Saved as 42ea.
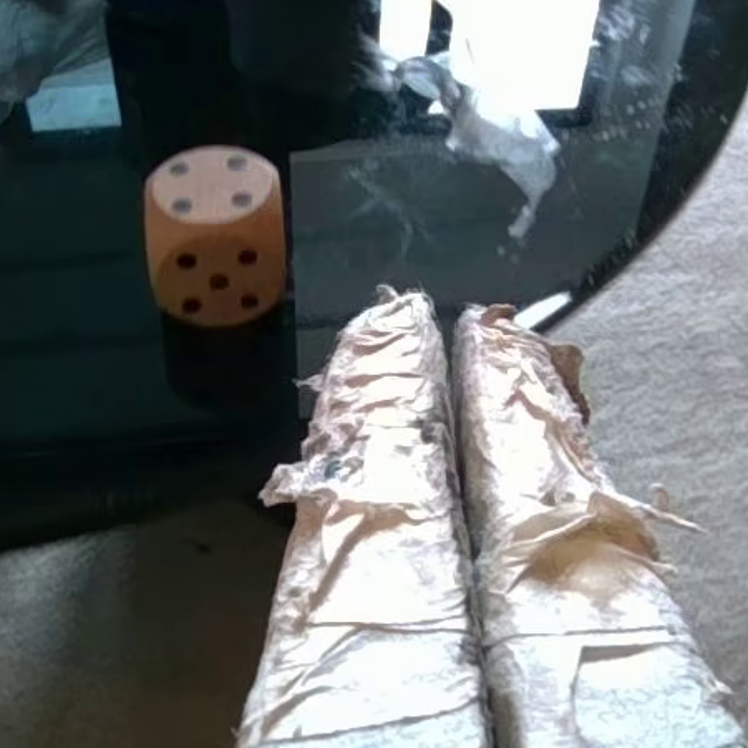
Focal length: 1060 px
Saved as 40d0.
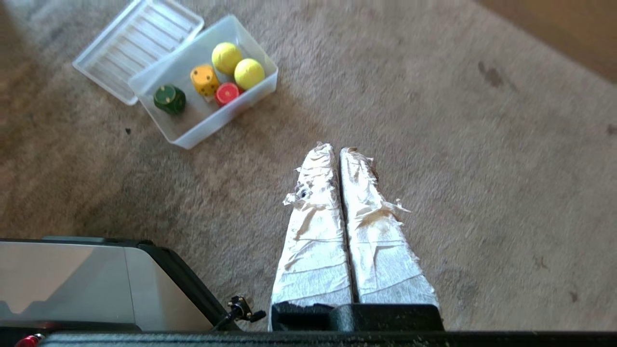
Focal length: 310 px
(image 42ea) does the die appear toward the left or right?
left

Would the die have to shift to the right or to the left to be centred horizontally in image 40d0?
right

